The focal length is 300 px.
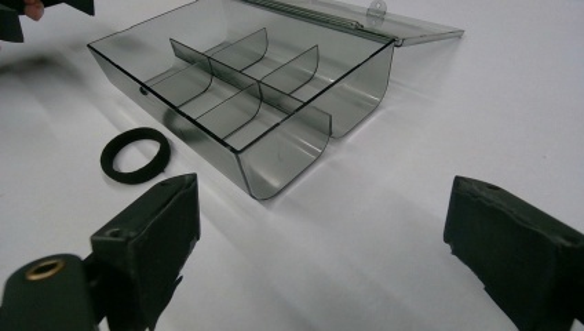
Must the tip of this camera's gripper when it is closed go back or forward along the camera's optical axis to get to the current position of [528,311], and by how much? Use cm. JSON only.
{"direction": "back", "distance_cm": 4.9}

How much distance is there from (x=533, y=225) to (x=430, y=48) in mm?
232

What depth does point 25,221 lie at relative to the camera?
0.17 meters

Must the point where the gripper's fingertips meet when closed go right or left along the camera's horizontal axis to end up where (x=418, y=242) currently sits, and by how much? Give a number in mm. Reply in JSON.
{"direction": "right", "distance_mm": 50}

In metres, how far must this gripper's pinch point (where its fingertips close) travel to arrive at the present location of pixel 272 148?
0.04

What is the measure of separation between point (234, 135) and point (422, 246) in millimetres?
130

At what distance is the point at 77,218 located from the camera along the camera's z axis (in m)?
0.17

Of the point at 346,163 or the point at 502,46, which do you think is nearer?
the point at 346,163

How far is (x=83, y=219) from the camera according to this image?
0.544ft

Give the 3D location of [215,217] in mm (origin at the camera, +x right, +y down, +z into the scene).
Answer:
(-40, 27, 158)

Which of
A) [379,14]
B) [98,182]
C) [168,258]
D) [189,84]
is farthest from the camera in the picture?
[379,14]

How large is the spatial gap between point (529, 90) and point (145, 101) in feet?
0.85

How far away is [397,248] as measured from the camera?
5.39 inches

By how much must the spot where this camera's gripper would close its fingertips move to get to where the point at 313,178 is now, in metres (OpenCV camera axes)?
(0.004, 0.001, 0.058)

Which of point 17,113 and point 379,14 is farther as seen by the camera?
point 379,14

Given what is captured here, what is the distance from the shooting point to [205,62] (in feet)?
0.76

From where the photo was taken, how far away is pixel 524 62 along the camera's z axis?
0.23m

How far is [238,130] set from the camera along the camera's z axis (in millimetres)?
203

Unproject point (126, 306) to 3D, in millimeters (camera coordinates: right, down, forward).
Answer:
(-35, 30, 62)

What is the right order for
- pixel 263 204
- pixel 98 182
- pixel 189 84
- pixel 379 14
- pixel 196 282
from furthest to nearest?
pixel 379 14 > pixel 189 84 > pixel 98 182 > pixel 263 204 > pixel 196 282

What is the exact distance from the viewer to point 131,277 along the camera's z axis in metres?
0.06

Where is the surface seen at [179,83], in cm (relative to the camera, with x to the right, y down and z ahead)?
(-8.2, -6.0, 22.0)

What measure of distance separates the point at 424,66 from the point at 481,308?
0.599 feet

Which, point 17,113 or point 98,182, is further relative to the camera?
point 17,113

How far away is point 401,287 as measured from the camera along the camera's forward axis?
125 mm

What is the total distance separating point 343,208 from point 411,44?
183 mm

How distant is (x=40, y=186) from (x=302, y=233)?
17.0cm
